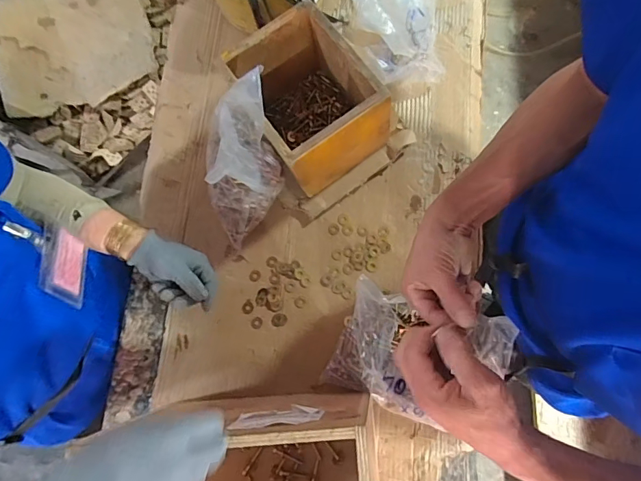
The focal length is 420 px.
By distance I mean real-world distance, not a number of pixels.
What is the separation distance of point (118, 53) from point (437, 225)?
1437mm

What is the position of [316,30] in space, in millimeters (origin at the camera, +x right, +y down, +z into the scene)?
(-5, -323, 633)

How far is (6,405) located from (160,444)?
34.6 cm

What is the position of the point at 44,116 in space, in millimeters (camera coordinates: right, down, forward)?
(-951, -432, 1518)

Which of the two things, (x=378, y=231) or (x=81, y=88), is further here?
(x=81, y=88)

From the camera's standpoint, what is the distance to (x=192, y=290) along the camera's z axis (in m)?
0.60

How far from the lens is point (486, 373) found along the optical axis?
0.37 metres

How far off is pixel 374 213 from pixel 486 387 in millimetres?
402

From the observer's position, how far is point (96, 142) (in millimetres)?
1533

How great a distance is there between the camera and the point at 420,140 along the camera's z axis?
72.8 cm

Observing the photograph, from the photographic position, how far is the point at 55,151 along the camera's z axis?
5.013 feet

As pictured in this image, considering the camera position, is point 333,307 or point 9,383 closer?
point 9,383

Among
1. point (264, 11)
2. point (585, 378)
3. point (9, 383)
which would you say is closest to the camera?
point (585, 378)

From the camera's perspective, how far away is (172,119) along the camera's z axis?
2.635 feet

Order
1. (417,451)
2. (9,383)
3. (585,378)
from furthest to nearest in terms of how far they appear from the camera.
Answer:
(417,451) → (9,383) → (585,378)

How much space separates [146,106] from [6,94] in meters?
0.45

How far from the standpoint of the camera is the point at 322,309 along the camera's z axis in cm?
70.8

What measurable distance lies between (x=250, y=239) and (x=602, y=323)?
0.55 m

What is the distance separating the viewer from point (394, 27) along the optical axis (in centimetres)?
57.2

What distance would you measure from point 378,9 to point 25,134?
1.44 meters

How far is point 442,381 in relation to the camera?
1.261 ft

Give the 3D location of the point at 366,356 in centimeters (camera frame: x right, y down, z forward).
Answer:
(7.0, 17.0, 63.5)
